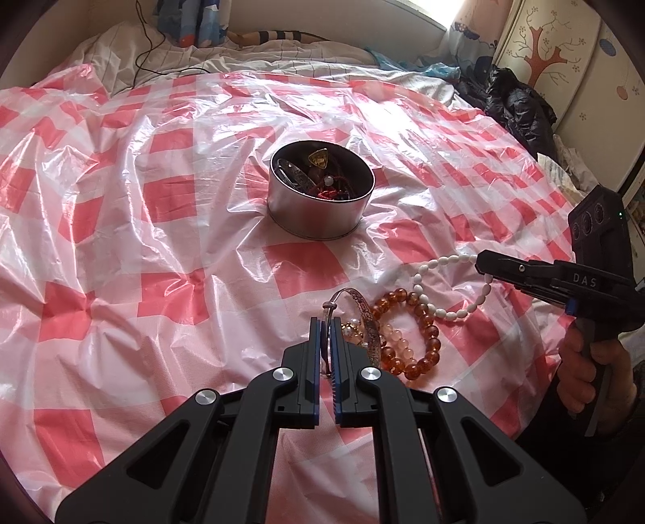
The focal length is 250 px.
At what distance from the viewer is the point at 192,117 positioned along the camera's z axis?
296 millimetres

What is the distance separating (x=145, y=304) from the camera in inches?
5.54

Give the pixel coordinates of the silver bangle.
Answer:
(363, 310)

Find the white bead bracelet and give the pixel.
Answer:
(444, 310)

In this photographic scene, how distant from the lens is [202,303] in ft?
0.518

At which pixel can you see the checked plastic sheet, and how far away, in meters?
[161,210], 0.194 meters

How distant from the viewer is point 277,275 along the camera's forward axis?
186 mm

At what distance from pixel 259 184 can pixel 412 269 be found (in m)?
0.171

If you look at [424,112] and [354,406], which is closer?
[354,406]

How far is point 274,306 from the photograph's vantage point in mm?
169

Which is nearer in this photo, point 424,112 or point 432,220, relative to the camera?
point 432,220

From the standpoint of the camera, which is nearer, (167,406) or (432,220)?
(167,406)

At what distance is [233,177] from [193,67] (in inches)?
20.61

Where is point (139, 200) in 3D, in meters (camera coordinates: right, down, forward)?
(-0.173, -0.059, 0.186)

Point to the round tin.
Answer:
(319, 210)

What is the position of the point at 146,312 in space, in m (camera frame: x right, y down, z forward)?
(-0.116, 0.034, 0.134)

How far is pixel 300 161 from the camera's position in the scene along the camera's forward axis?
241 mm

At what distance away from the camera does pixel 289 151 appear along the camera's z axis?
230mm

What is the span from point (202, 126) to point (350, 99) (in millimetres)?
347

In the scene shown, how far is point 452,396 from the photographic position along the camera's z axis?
62 mm

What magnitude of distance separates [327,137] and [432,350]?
0.317 m
